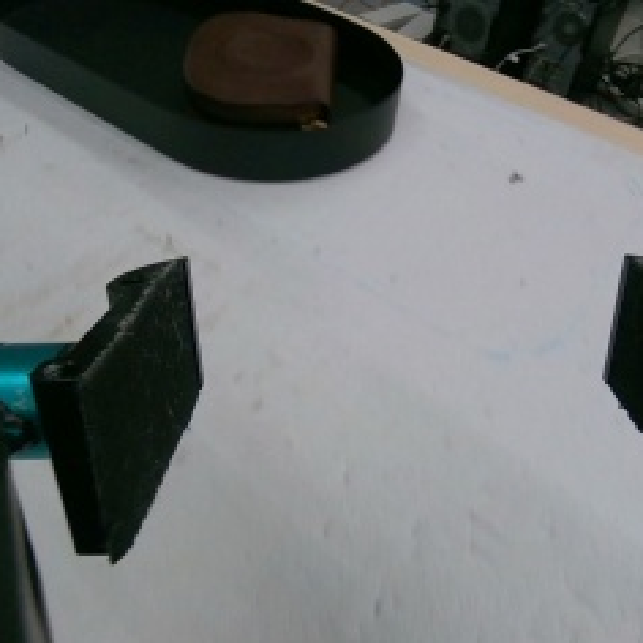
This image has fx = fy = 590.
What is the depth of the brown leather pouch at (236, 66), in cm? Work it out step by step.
Real size ≈ 8.2 cm
Edge pixels: (183, 64), (333, 72)
Size in the image = sqrt((333 - 183)^2 + (72 - 64)^2) = 150 px
Distance = focal length * real size / size in the image = 590 * 8.2 / 150 = 32.3 cm
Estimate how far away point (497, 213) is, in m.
0.306
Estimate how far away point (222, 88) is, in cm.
31.3
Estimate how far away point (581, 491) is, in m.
0.203
